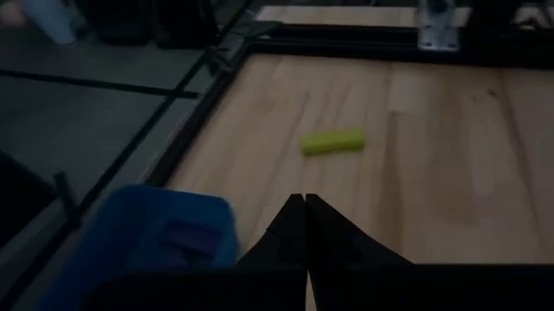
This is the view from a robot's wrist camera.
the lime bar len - 78 mm.
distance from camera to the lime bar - 337 mm.
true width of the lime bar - 27 mm.
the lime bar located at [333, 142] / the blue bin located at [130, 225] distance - 241 mm.
